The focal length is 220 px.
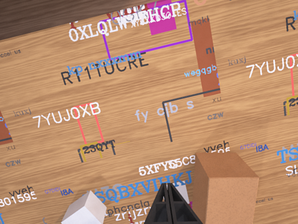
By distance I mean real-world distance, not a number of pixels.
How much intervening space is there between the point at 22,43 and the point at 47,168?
14.4 cm

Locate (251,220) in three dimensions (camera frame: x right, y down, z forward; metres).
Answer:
(0.104, 0.109, 0.226)

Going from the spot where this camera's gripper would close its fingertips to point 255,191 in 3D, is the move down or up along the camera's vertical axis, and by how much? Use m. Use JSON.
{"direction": "down", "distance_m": 0.022}

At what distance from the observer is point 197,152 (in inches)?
10.56

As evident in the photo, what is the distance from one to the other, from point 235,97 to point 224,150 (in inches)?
2.53

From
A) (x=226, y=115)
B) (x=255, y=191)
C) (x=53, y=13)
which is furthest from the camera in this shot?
(x=53, y=13)

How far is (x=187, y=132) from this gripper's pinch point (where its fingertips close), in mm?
111

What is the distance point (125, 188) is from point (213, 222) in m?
0.108

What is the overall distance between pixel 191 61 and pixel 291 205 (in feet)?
0.744

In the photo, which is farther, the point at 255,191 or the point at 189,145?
the point at 189,145

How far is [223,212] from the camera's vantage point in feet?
0.730

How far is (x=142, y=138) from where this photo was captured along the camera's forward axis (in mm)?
262

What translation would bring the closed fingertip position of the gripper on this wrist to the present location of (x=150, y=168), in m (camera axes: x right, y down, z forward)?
(-0.010, 0.014, 0.113)

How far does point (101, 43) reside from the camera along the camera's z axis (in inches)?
9.25

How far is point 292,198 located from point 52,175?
0.303 metres

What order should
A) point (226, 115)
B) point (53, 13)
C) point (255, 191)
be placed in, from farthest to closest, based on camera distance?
point (53, 13) > point (226, 115) > point (255, 191)

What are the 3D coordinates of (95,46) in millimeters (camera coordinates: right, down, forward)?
(-56, -69, 235)

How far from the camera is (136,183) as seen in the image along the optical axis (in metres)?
0.276

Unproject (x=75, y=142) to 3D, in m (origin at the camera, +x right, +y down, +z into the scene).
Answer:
(-0.085, 0.036, 0.262)

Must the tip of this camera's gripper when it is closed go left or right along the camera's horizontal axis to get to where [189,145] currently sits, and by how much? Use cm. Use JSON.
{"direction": "right", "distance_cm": 3.5}

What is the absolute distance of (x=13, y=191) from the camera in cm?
27.5

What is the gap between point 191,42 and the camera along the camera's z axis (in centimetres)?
23.7

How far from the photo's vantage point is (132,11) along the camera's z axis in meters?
0.228

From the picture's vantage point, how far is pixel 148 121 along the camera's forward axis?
0.257 meters

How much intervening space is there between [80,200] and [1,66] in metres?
0.174
